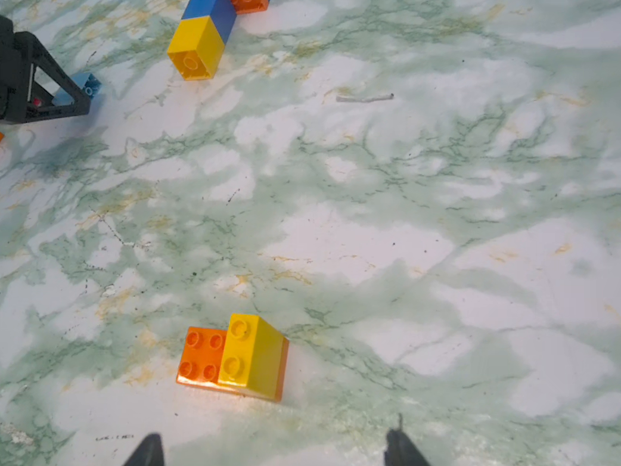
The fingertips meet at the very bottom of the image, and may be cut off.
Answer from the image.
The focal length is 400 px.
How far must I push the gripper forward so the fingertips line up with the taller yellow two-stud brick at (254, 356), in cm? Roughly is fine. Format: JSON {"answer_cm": 8}
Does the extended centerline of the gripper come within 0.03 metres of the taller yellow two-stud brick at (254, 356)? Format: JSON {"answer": false}
